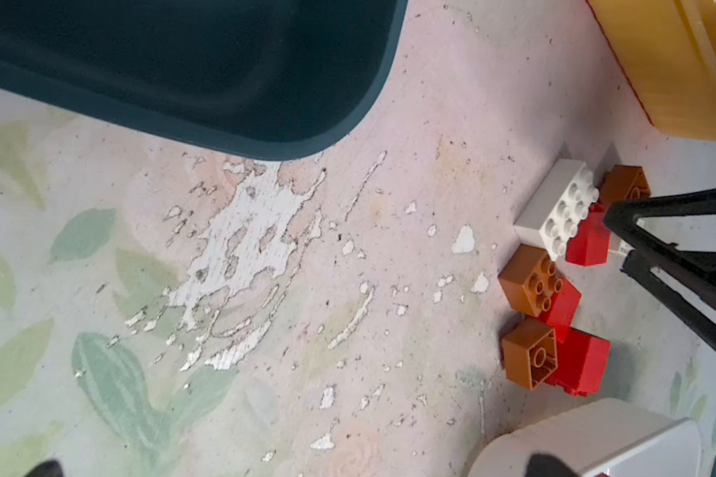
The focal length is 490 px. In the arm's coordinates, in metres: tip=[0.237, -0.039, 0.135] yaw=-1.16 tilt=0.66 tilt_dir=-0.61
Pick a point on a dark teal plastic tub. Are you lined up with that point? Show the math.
Dark teal plastic tub: at (203, 19)
Spot straight below the gripper: (127, 281)
Gap right in the picture ≈ 0.033 m
Gap up in the picture ≈ 0.098 m
Picture right, in the arm's axes = (cos(yaw), sin(yaw)) = (cos(-1.16), sin(-1.16)) = (0.399, -0.917)
Picture up, in the arm's axes = (-sin(yaw), cos(yaw)) = (0.917, 0.399)
Move = gap right · picture right + gap up · picture up = 0.033 · (0.399, -0.917) + 0.098 · (0.917, 0.399) = (0.103, 0.009) m
New position = tip + move = (0.237, -0.039) + (0.103, 0.009) = (0.340, -0.030) m
Distance to move = √(0.103² + 0.009²) = 0.103 m
Lined up (within 0.02 m)? 0.103 ≥ 0.02, so no
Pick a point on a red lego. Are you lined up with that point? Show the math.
Red lego: at (585, 351)
Spot straight below the gripper: (127, 281)
Gap right in the picture ≈ 0.306 m
Gap up in the picture ≈ -0.095 m
Picture right, in the arm's axes = (cos(yaw), sin(yaw)) = (cos(-1.16), sin(-1.16)) = (0.399, -0.917)
Picture up, in the arm's axes = (-sin(yaw), cos(yaw)) = (0.917, 0.399)
Move = gap right · picture right + gap up · picture up = 0.306 · (0.399, -0.917) + (-0.095) · (0.917, 0.399) = (0.035, -0.319) m
New position = tip + move = (0.237, -0.039) + (0.035, -0.319) = (0.272, -0.358) m
Distance to move = √(0.035² + (-0.319)²) = 0.321 m
Lined up (within 0.02 m)? 0.321 ≥ 0.02, so no
